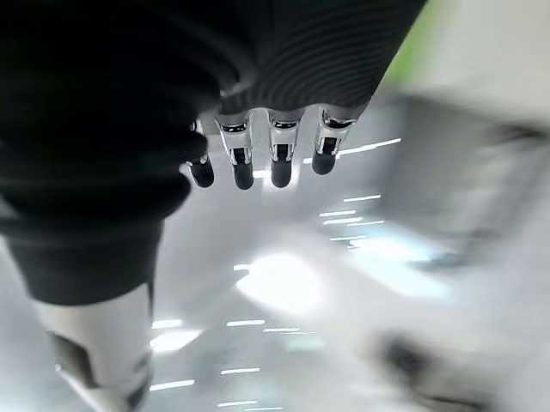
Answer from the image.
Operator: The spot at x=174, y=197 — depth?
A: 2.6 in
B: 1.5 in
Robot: A
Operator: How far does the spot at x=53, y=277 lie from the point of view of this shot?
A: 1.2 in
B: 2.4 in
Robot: B
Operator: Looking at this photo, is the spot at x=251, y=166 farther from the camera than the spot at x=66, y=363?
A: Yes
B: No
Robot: A
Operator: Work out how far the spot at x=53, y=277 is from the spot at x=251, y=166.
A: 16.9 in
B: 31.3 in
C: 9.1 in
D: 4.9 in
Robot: D
